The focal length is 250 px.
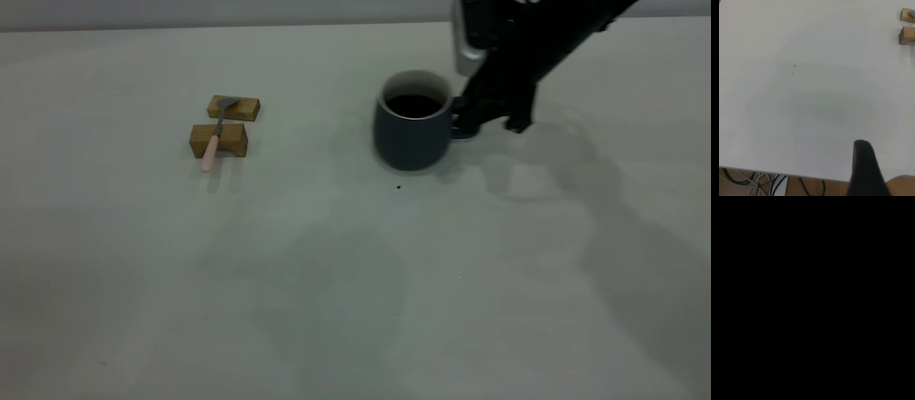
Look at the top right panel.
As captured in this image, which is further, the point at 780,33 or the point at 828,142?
the point at 780,33

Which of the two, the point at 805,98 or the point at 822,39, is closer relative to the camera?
the point at 805,98

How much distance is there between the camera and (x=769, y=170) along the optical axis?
471 mm

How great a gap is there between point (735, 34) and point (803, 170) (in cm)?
35.8

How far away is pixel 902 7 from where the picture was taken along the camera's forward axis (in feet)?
2.10

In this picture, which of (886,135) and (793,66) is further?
(793,66)

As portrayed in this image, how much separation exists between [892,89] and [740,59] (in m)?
0.34

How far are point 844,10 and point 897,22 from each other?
13.3cm

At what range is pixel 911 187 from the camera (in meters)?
1.28

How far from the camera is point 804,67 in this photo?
1.852 ft

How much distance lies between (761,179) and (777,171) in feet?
3.04

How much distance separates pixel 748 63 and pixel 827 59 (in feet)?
0.59

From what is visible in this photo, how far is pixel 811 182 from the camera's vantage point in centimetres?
130.2

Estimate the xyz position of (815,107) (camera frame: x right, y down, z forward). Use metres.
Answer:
(-0.003, 0.019, 0.523)

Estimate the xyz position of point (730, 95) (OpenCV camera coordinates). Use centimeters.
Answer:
(-18.3, -0.6, 53.4)

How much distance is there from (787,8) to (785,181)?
94.0 cm

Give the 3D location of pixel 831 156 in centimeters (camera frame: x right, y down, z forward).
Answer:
(2.9, 11.3, 48.0)

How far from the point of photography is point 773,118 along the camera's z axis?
512 millimetres

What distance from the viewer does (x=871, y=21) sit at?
24.48 inches

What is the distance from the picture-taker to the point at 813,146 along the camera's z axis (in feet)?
1.60

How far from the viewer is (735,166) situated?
1.554 feet
